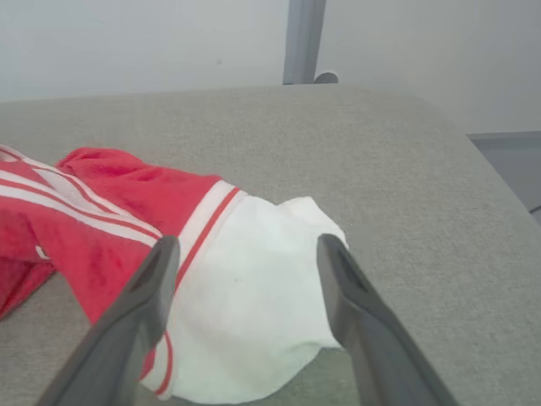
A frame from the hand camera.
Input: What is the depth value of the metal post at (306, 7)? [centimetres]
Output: roughly 49.1 centimetres
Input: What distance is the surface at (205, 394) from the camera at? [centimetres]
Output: roughly 15.8 centimetres
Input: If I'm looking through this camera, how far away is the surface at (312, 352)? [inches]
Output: roughly 6.7 inches
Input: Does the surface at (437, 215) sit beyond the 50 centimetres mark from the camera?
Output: nope
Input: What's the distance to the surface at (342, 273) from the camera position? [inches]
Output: roughly 3.6 inches
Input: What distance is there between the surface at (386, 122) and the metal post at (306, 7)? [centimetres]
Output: roughly 26.6 centimetres
